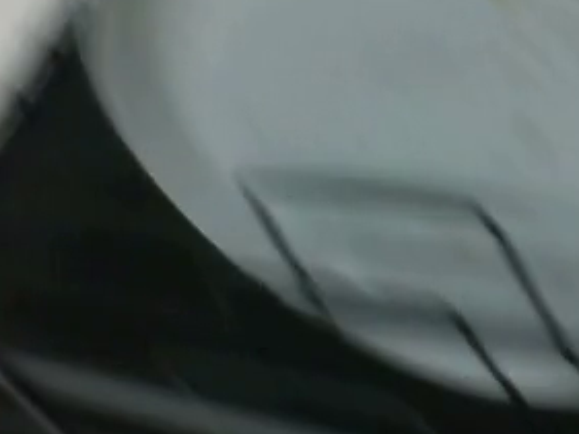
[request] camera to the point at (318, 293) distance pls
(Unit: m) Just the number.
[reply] 0.420
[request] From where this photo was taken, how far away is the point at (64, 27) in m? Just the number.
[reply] 0.590
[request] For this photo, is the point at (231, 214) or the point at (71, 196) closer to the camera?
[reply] point at (231, 214)
